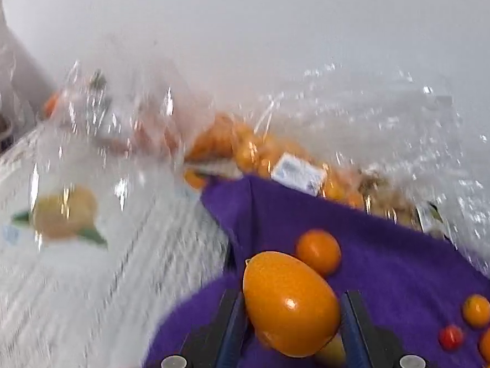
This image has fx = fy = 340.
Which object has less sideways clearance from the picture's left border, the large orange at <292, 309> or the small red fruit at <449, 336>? the large orange
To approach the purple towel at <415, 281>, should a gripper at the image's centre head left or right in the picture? right
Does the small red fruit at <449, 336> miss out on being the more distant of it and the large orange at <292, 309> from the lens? no
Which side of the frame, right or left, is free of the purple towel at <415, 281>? left
